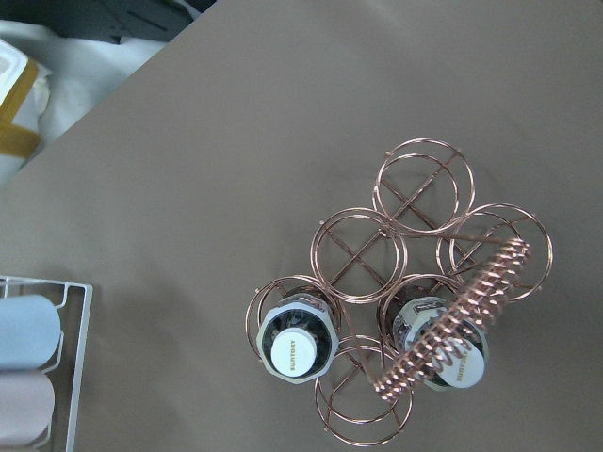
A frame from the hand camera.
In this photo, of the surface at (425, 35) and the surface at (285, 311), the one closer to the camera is the surface at (285, 311).
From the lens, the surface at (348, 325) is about 47.3 cm away.
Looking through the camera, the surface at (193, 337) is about 49.5 cm away.
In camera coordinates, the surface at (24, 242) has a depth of 52.0 cm.
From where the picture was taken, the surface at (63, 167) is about 52.1 cm away.
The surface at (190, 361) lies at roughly 49.3 cm from the camera.
